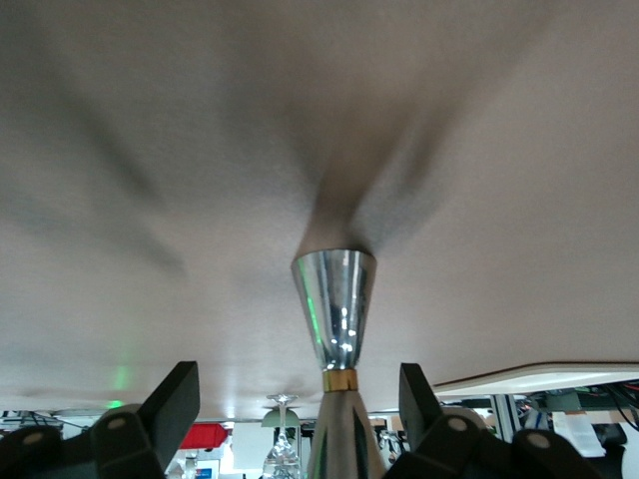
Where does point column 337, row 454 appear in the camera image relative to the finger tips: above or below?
Below.

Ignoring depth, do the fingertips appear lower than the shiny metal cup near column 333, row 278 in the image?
Yes.

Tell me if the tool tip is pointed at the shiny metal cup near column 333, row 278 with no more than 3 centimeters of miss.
No.

